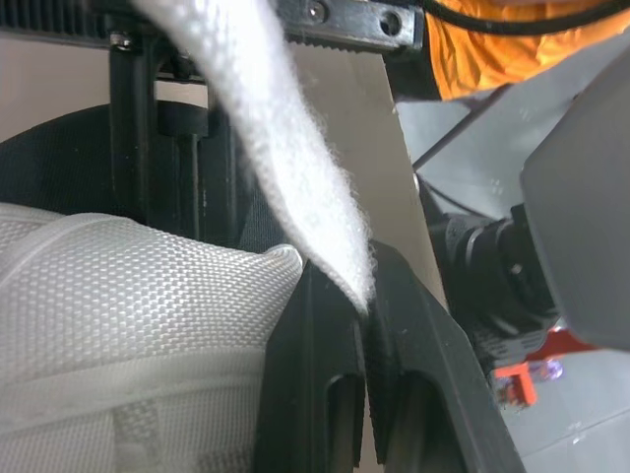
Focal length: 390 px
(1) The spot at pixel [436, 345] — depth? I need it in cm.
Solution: Roughly 6.2 cm.
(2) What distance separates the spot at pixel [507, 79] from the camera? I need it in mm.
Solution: Roughly 836 mm.
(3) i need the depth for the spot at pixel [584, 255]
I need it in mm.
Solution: Roughly 225 mm.
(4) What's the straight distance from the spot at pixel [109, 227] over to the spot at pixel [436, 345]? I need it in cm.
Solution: Roughly 6.8 cm.
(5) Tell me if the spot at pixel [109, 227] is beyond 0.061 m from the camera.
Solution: Yes.
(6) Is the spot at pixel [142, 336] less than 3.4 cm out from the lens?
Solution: No.
